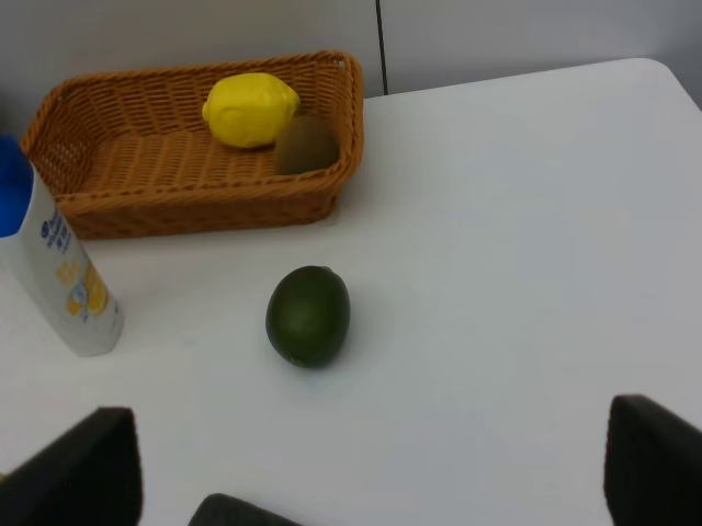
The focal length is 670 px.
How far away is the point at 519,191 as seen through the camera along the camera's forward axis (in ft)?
1.811

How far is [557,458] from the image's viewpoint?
0.400m

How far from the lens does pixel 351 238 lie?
538 mm

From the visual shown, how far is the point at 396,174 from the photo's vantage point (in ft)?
1.911

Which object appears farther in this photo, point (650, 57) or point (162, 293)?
point (650, 57)

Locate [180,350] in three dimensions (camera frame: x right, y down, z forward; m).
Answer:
(-0.125, 0.062, 0.484)

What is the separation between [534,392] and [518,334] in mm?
45

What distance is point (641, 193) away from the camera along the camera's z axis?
535 millimetres

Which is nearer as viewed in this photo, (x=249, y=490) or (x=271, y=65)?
(x=249, y=490)

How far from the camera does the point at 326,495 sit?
0.401 m

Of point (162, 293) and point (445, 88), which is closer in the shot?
point (162, 293)

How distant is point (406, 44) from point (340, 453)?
15.98 inches

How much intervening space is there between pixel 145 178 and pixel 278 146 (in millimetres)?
145

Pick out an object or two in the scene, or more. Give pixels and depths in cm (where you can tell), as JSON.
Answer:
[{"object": "orange-tan basket", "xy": [165, 208], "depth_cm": 51.5}, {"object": "dark block", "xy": [236, 513]}, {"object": "kiwi", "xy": [306, 144], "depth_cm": 53.1}, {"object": "lemon", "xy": [250, 110], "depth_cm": 57.0}, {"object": "lime", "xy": [308, 316], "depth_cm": 43.0}, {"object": "white bottle", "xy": [60, 274], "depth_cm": 42.1}]

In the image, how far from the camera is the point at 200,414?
0.447 m

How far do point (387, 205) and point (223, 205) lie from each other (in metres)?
0.136

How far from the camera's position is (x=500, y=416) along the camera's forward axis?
1.381ft

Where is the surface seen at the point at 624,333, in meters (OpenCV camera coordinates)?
(0.182, 0.047, 0.451)
